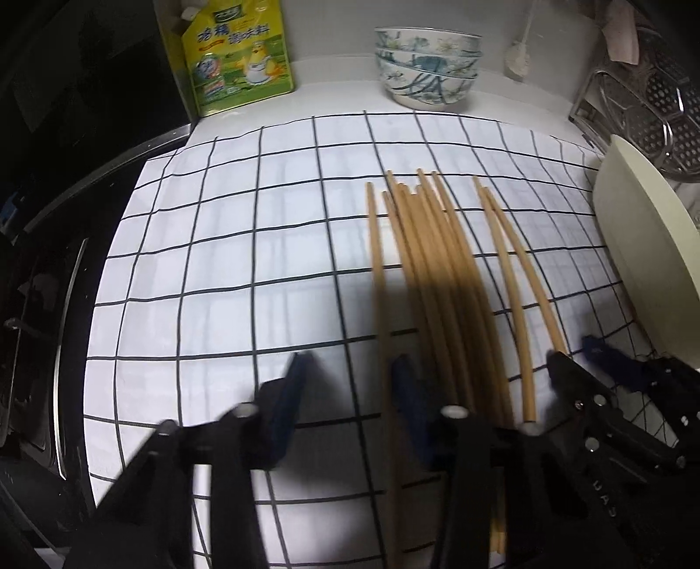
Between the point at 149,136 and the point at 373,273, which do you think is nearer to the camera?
the point at 373,273

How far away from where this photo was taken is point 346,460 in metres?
0.108

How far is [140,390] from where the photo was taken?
0.371 ft

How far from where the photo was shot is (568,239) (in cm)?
17.0

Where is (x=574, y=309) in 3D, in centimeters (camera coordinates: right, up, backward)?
(16.1, -1.2, -14.1)

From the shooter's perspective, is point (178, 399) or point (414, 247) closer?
point (178, 399)

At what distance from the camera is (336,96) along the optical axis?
0.262 meters

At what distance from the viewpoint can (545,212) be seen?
7.09 inches

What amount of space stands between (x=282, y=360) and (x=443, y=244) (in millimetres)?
116

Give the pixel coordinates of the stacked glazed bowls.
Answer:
(427, 66)

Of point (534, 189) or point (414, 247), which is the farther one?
point (534, 189)

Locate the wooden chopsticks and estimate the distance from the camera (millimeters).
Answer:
[438, 263], 153 millimeters

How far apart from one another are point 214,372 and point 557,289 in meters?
0.224

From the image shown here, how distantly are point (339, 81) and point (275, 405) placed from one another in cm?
39.0

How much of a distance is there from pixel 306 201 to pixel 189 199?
0.320ft

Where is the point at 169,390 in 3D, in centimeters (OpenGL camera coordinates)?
(-10.0, -5.4, -11.7)

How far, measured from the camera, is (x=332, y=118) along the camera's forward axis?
20.2 centimetres

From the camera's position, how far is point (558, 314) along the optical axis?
14.0 centimetres

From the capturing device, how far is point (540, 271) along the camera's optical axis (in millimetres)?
154

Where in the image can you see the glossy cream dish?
(648, 263)

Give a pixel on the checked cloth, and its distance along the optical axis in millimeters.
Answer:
(241, 263), 153 millimeters
